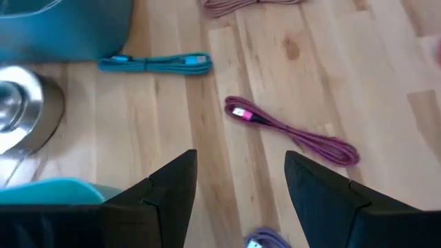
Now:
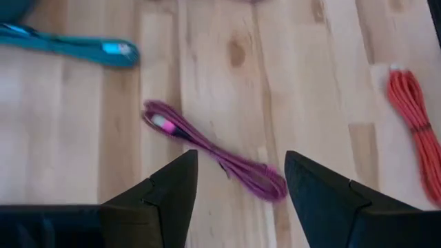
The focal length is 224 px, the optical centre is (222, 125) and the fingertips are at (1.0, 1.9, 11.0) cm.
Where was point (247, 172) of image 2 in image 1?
[319, 144]
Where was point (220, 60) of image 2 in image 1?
[279, 57]
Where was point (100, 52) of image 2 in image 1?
[183, 65]
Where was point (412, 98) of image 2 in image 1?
out of view
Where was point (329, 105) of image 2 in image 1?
[384, 80]
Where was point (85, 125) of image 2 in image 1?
[178, 123]
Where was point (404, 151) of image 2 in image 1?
out of view
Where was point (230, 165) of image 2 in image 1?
[304, 140]
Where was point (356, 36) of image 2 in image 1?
[400, 15]
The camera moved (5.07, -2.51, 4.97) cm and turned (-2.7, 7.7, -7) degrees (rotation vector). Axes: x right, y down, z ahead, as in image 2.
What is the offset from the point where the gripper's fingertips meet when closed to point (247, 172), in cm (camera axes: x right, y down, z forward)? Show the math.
In image 1: (319, 144)
Lens distortion: small
With the camera's turn undone = (319, 144) rotated by (2.7, -7.7, 7) degrees = (283, 142)
Shift in x = 283 - 247 = 36 px
Pixels from centre = 283 - 222 = 61 px
Depth = (focal length * move right - pixels from centre * move ahead) / shift = (224 * 5.07 - 61 * 4.97) / 36 = (1135.68 - 303.17) / 36 = 832.51 / 36 = 23.1 cm
Right of the camera = (x - centre x) * depth / focal length = (247 - 222) * 23.1 / 224 = 2.6 cm
Down from the camera = (y - centre y) * depth / focal length = (172 - 125) * 23.1 / 224 = 4.8 cm
From the fingertips = (right, down, depth) - fingertips = (2.6, 4.8, 23.1) - (1.0, 1.9, 11.0) = (1.6, 2.9, 12.1) cm
Between the fingers? no
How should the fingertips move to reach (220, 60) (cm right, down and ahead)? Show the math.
In image 1: (279, 57)
Lens distortion: small
With the camera's turn undone = (279, 57) rotated by (2.7, -7.7, 7) degrees = (257, 53)
Shift in x = 257 - 220 = 37 px
Pixels from centre = 257 - 222 = 35 px
Depth = (focal length * move right - pixels from centre * move ahead) / shift = (224 * 5.07 - 35 * 4.97) / 37 = (1135.68 - 173.95) / 37 = 961.73 / 37 = 26.0 cm
Right of the camera = (x - centre x) * depth / focal length = (220 - 222) * 26.0 / 224 = -0.2 cm
Down from the camera = (y - centre y) * depth / focal length = (60 - 125) * 26.0 / 224 = -7.5 cm
From the fingertips = (right, down, depth) - fingertips = (-0.2, -7.5, 26.0) - (1.0, 1.9, 11.0) = (-1.2, -9.4, 15.0) cm
Between the fingers? no
